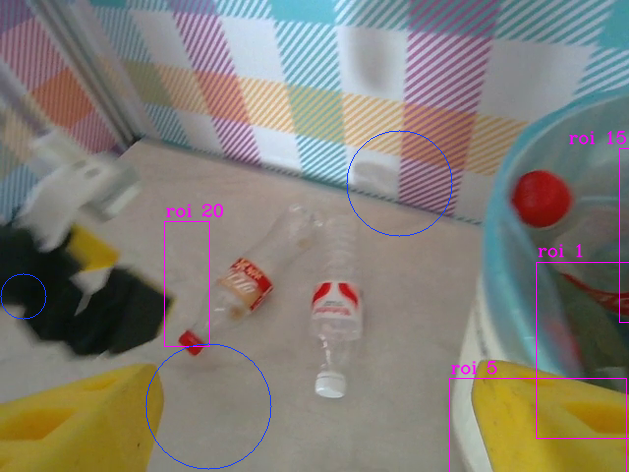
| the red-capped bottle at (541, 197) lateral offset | right by 12.6 cm |
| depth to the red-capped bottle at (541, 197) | 21.3 cm |
